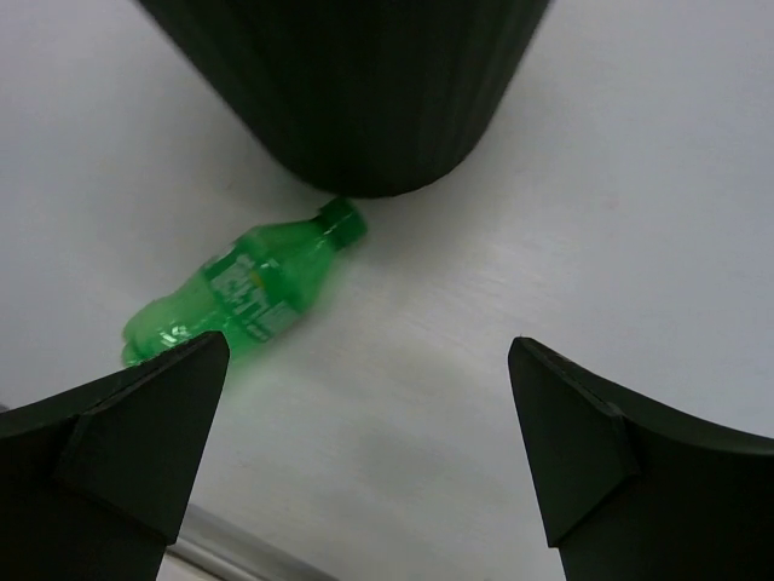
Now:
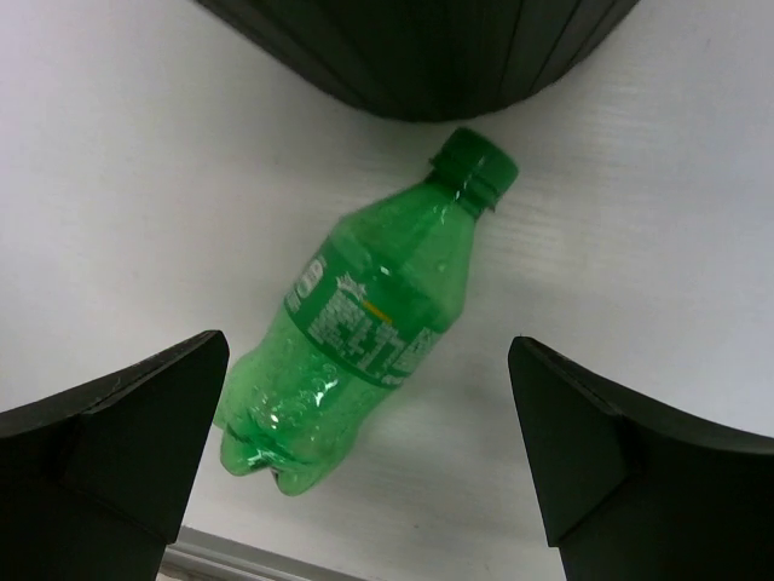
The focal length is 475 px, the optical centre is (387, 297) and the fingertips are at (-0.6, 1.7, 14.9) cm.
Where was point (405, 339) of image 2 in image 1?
[270, 303]
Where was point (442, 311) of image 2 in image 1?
[300, 298]
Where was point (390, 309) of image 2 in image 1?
[267, 282]
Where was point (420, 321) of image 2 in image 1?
[284, 297]
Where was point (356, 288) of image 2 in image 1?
[248, 263]
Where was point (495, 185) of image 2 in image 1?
[351, 234]
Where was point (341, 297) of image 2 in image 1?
[237, 266]
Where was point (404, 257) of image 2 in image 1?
[285, 257]
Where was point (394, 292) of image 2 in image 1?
[274, 275]
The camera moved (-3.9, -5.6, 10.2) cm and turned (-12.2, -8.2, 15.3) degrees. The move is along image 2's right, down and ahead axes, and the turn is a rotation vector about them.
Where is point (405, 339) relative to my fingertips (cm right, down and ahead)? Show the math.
Same point in image 1: (270, 303)
Lens distortion: small
Corrected for the turn = (270, 303) rotated by (12.2, 8.2, -15.3) degrees = (331, 224)
Parallax in y = 224 - 339 = -115 px
Pixels from centre = 224 - 297 = -73 px
Depth = (focal length * move down - pixels from centre * move ahead) / parallax = (475 * (-5.6) - (-73) * 10.2) / (-115) = (-2660 - (-744.6)) / (-115) = -1915.4 / (-115) = 16.7 cm
Right of the camera = (x - centre x) * depth / focal length = (405 - 387) * 16.7 / 475 = 0.6 cm
Down from the camera = (y - centre y) * depth / focal length = (339 - 297) * 16.7 / 475 = 1.5 cm
From the fingertips = (right, down, depth) - fingertips = (0.6, 1.5, 16.7) - (-0.6, 1.7, 14.9) = (1.2, -0.2, 1.8) cm
Would closing now pinch that exact spot? maybe
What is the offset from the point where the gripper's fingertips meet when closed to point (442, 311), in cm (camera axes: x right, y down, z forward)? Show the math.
Same point in image 1: (300, 298)
Lens distortion: small
Corrected for the turn = (300, 298) rotated by (12.2, 8.2, -15.3) degrees = (357, 211)
Parallax in y = 211 - 311 = -100 px
Pixels from centre = 211 - 297 = -86 px
Depth = (focal length * move down - pixels from centre * move ahead) / parallax = (475 * (-5.6) - (-86) * 10.2) / (-100) = (-2660 - (-877.2)) / (-100) = -1782.8 / (-100) = 17.8 cm
Right of the camera = (x - centre x) * depth / focal length = (442 - 387) * 17.8 / 475 = 2.1 cm
Down from the camera = (y - centre y) * depth / focal length = (311 - 297) * 17.8 / 475 = 0.5 cm
From the fingertips = (right, down, depth) - fingertips = (2.1, 0.5, 17.8) - (-0.6, 1.7, 14.9) = (2.7, -1.2, 2.9) cm
Would closing now pinch that exact spot? no
